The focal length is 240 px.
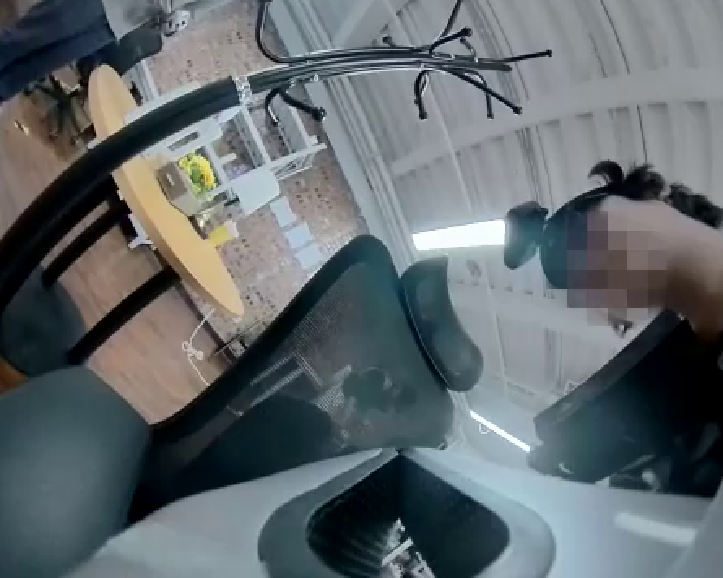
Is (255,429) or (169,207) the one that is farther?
(169,207)

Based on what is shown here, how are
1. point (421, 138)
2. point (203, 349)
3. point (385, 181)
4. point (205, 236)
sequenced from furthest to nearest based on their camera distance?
point (385, 181)
point (421, 138)
point (203, 349)
point (205, 236)

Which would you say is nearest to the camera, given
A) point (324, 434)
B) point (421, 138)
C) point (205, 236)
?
point (324, 434)

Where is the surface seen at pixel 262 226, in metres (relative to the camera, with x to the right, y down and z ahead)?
(-0.947, -0.607, 2.294)

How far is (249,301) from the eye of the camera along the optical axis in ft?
7.433

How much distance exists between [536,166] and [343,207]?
6.042 feet

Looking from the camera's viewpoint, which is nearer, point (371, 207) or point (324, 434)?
point (324, 434)

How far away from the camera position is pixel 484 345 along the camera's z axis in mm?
2550

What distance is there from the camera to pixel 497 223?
1409 mm

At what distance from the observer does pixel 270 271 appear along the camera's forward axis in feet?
7.685

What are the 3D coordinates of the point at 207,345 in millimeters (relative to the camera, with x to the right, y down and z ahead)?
(-1294, 435, 1861)

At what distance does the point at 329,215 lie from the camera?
2.550 metres

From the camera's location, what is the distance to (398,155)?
2.377 meters

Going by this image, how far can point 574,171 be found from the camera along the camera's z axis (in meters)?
1.197

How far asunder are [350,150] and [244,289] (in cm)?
179.1

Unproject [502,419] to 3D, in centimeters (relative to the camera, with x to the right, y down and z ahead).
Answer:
(190.9, 175.8, 270.9)

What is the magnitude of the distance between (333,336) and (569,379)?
2605 mm

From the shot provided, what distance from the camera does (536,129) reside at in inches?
50.22

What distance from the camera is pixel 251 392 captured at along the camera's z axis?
277 millimetres

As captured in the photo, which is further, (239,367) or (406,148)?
(406,148)

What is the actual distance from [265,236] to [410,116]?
1.737m

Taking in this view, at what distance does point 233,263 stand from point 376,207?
157.0cm

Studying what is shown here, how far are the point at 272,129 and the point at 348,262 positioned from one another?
8.560 ft
